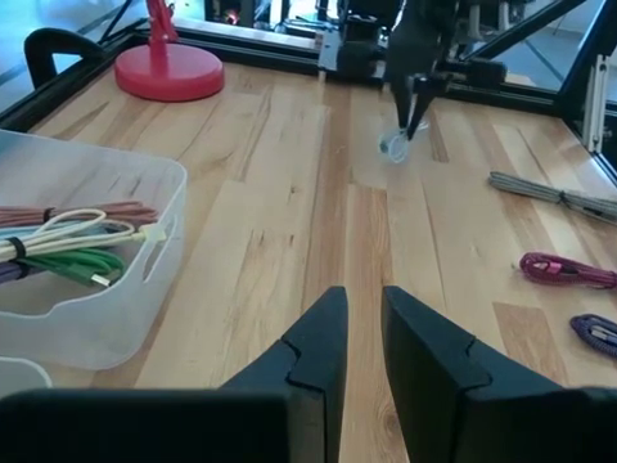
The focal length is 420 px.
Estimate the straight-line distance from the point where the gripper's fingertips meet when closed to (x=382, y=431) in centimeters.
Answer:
19.1

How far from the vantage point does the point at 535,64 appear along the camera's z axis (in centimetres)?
323.0

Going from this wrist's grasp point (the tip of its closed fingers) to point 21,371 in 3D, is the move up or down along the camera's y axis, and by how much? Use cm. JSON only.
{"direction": "down", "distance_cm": 4.2}

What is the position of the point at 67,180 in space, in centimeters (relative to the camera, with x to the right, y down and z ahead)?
(-19.6, -4.1, 34.8)

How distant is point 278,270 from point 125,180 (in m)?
0.143

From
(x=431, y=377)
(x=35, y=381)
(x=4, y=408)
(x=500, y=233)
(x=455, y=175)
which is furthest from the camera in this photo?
(x=455, y=175)

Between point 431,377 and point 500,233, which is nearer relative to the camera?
point 431,377

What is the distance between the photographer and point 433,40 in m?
0.394

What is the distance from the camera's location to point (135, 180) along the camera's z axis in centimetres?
33.8

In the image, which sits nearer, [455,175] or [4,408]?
[4,408]

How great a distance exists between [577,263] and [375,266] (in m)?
0.195

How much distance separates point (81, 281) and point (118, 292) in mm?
48

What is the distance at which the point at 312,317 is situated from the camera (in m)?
0.085

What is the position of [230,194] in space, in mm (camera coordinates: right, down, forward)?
(-78, -37, 428)

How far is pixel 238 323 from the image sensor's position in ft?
1.027

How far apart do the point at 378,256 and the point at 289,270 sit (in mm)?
85

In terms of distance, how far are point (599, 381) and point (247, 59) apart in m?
0.640

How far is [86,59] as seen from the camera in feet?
1.944

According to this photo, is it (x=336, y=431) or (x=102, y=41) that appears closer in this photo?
(x=336, y=431)

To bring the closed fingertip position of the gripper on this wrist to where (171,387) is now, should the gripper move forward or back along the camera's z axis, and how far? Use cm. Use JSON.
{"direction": "forward", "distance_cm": 16.2}

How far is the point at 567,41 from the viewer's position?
372.8 cm

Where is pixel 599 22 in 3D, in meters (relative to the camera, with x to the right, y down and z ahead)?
(0.437, -0.313, 0.600)

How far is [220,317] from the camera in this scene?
1.038 feet

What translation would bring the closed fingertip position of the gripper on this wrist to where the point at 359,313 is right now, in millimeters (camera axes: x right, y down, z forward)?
(26, 45, 223)

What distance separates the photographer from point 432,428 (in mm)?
69

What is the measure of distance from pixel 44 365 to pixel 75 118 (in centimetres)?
33.7

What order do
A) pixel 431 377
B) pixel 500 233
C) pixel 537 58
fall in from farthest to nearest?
pixel 537 58
pixel 500 233
pixel 431 377
